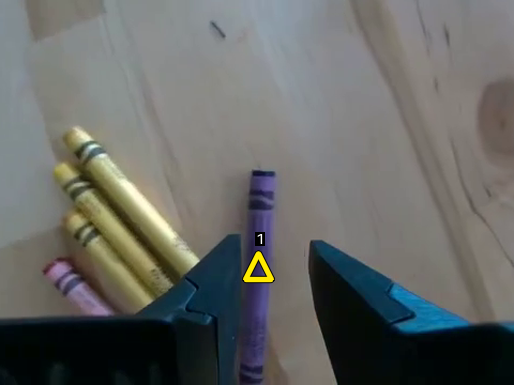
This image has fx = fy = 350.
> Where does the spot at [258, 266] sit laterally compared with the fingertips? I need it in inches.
I'd say 0.3 inches to the left.
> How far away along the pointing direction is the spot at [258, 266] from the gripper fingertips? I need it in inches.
0.3 inches.
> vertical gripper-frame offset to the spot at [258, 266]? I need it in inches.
Jog 0.4 inches down.
